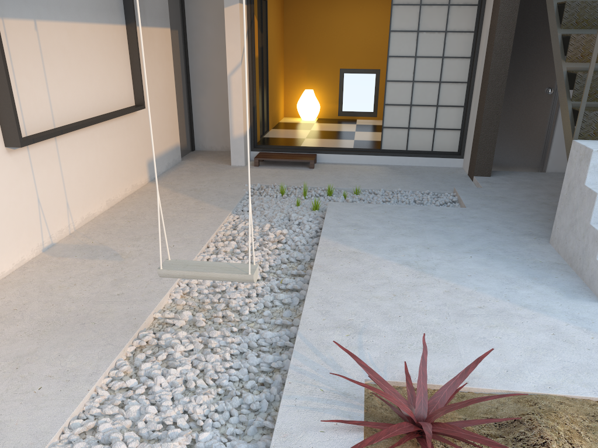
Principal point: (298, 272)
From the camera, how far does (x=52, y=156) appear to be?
3.65 metres

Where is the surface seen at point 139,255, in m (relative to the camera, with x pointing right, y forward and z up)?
(-1.10, 3.57, 0.12)

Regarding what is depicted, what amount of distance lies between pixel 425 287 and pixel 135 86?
3415 millimetres

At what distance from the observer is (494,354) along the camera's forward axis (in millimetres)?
2381

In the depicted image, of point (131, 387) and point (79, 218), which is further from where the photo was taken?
point (79, 218)

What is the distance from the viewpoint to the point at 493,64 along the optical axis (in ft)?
16.5

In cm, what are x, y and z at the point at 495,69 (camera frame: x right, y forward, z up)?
(192, 504, 199)

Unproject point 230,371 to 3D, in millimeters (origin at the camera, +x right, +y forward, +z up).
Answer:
(-312, 2366, -456)

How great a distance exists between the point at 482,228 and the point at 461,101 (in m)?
2.58

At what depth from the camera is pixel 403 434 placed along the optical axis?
1.93m

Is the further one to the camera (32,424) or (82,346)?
(82,346)

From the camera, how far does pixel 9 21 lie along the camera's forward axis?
3109 millimetres

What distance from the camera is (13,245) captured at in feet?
10.8

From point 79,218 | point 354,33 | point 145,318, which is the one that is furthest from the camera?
point 354,33

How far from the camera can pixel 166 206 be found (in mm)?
4592

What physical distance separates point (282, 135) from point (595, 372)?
5.70 metres

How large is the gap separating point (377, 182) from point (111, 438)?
13.5 ft

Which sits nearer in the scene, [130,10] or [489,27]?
[130,10]

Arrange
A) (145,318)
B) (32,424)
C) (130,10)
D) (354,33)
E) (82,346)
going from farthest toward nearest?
(354,33) > (130,10) > (145,318) > (82,346) > (32,424)

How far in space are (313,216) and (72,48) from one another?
223cm

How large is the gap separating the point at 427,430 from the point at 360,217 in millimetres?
2674

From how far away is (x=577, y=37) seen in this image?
3598 mm

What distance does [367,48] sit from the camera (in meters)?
8.27
